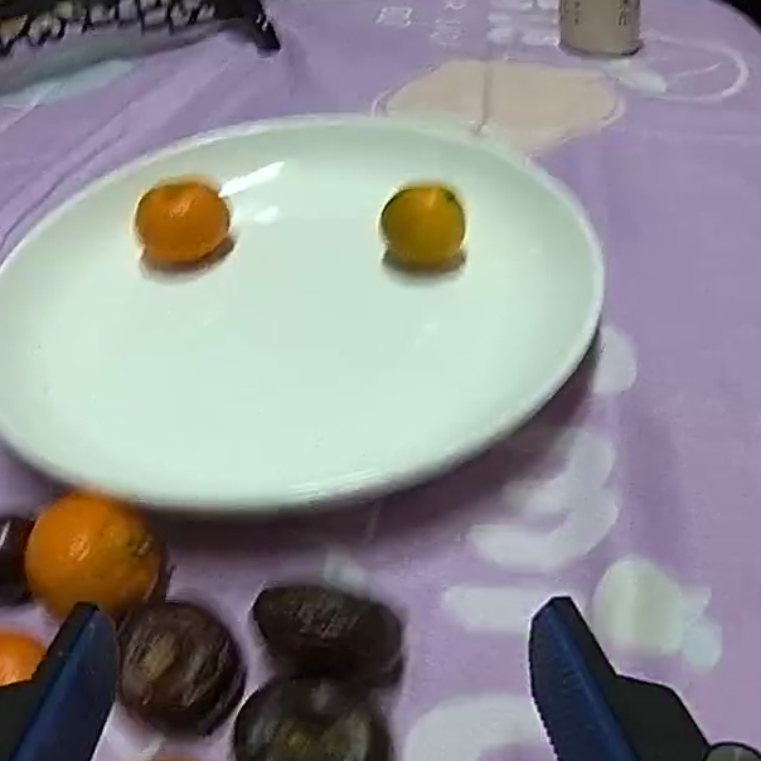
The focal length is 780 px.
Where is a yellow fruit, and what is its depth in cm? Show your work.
Position in the image: (426, 216)
Opposite edges: (423, 184), (423, 270)
Span in pixels = 270 - 184 = 86 px
Physical span: about 3.6 cm
Distance from the camera = focal length * physical span / span in pixels = 780 * 3.6 / 86 = 32.7 cm
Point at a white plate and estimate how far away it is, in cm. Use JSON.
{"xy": [286, 374], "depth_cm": 29.5}
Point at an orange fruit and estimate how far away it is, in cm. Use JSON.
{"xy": [97, 551], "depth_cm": 21.1}
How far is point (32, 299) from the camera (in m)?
0.328
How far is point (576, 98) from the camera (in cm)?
45.5
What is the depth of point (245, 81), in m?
0.552
